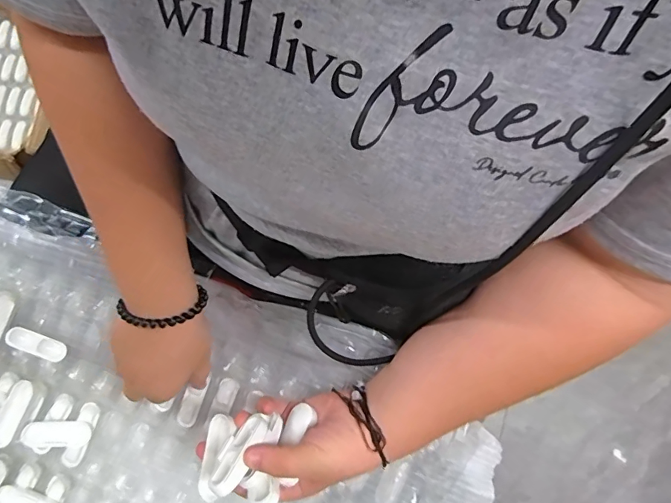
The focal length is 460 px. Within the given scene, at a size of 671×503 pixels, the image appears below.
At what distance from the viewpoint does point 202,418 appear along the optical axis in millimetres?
454

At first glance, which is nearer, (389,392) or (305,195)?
(305,195)

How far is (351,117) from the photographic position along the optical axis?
0.190 m

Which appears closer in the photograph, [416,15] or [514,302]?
[416,15]

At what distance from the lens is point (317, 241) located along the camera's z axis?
32.1cm

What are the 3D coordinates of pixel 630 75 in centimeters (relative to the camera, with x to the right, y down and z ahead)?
(10.0, -6.0, 17.3)

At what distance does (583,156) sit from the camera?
0.191 m

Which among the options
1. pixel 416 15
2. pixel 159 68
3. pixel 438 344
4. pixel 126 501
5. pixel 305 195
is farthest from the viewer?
pixel 126 501

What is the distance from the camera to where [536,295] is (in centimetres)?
32.4

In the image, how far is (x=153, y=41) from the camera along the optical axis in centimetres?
18.9

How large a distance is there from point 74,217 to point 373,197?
357 mm

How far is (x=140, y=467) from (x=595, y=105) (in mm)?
486

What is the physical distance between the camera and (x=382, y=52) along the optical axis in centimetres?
18.1

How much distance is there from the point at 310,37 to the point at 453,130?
6.7 cm

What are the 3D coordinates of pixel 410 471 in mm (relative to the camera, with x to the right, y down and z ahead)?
(66, 199, 423)

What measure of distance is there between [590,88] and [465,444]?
1.076 feet

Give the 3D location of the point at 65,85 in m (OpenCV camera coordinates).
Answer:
(-0.189, -0.116, 0.300)

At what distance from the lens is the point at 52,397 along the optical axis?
44.6 centimetres

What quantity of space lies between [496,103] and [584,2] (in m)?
0.039

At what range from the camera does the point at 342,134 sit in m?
0.196

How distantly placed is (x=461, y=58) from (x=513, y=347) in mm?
215

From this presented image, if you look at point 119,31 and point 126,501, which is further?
point 126,501

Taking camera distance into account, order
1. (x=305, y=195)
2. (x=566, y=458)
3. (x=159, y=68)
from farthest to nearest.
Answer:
(x=566, y=458)
(x=305, y=195)
(x=159, y=68)
